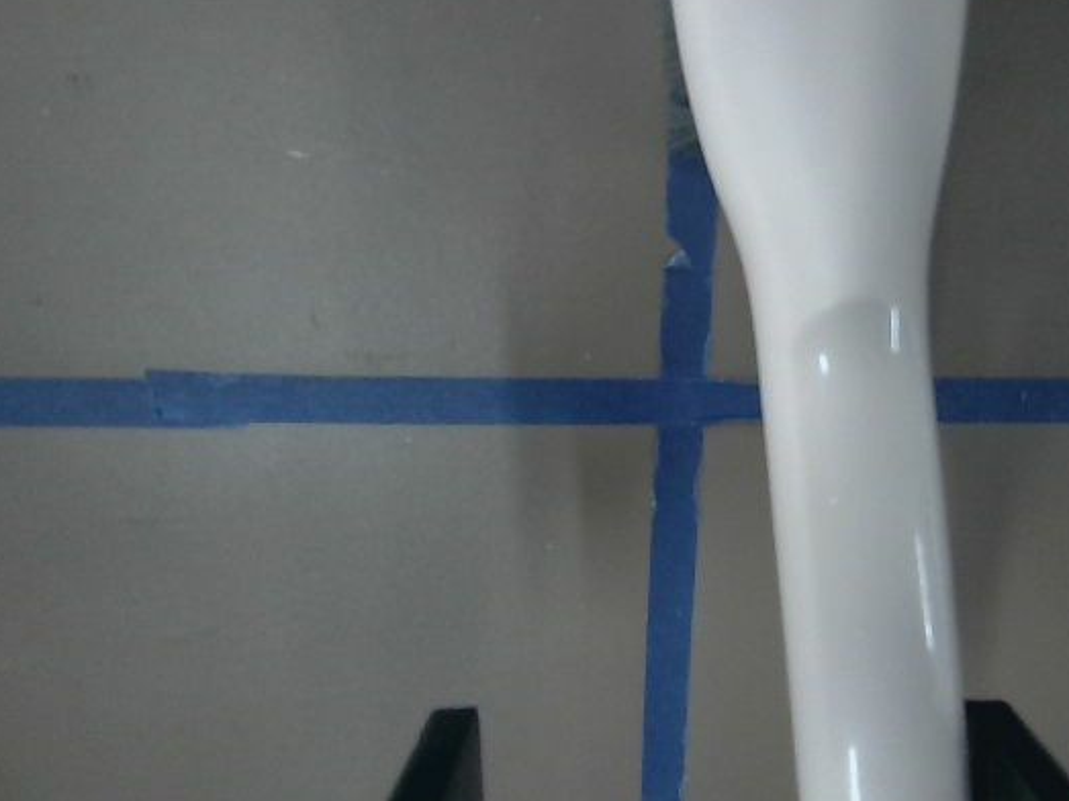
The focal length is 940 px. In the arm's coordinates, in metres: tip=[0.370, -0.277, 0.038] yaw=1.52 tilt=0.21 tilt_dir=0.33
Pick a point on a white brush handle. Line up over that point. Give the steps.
White brush handle: at (820, 13)
Spot straight below the gripper: (685, 607)
Offset right in the image: about 0.010 m
Offset up in the image: about 0.114 m
Image right, in the arm's axes = (cos(yaw), sin(yaw)) = (cos(1.52), sin(1.52)) = (0.051, 0.999)
Image up, in the arm's axes = (-sin(yaw), cos(yaw)) = (-0.999, 0.051)
Move = offset right * image right + offset up * image up = 0.010 * (0.051, 0.999) + 0.114 * (-0.999, 0.051) = (-0.113, 0.016) m
Target = tip + move = (0.370, -0.277) + (-0.113, 0.016) = (0.257, -0.261) m
Distance to move = sqrt((-0.113)^2 + 0.016^2) = 0.114 m
Lined up to begin with (within 0.02 m)? 0.114 >= 0.02, so no
